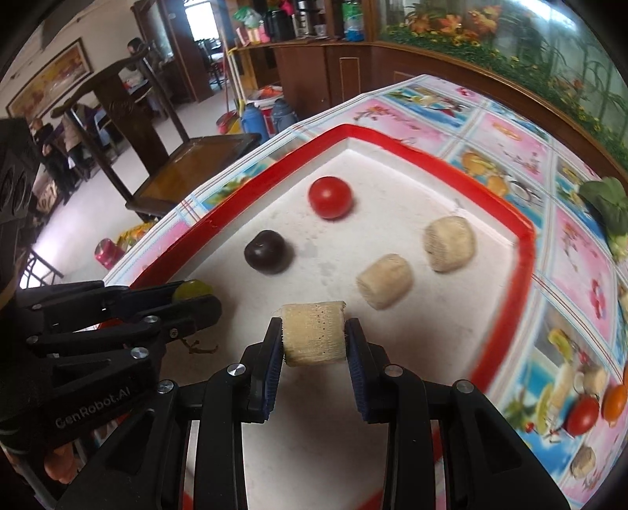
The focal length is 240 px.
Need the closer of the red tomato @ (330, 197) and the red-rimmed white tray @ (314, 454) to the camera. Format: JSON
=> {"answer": "red-rimmed white tray"}
